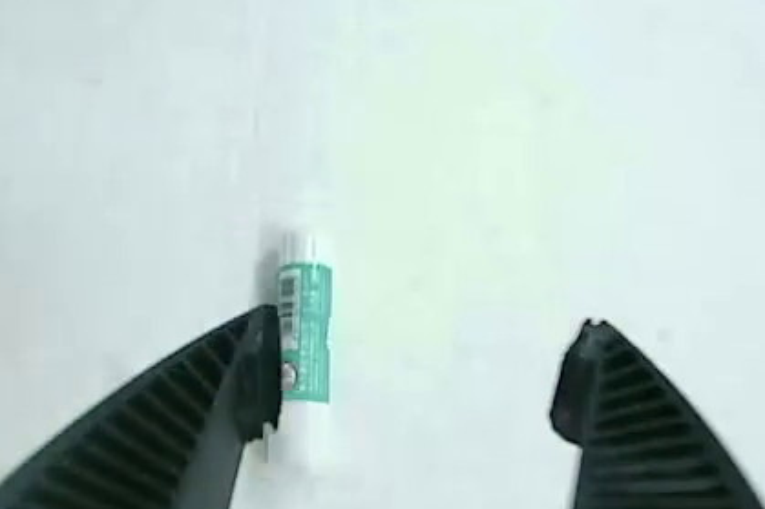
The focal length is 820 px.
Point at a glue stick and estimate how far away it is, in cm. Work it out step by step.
Location: (307, 349)
Edges: (302, 467), (307, 234)
Size in pixels = √((307 − 302)² + (467 − 234)²) = 233 px
Actual size ≈ 8.6 cm
Distance = focal length × actual size ÷ size in pixels = 820 × 8.6 ÷ 233 = 30.3 cm
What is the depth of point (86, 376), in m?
0.292
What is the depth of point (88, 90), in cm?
33.3
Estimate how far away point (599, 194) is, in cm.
37.5
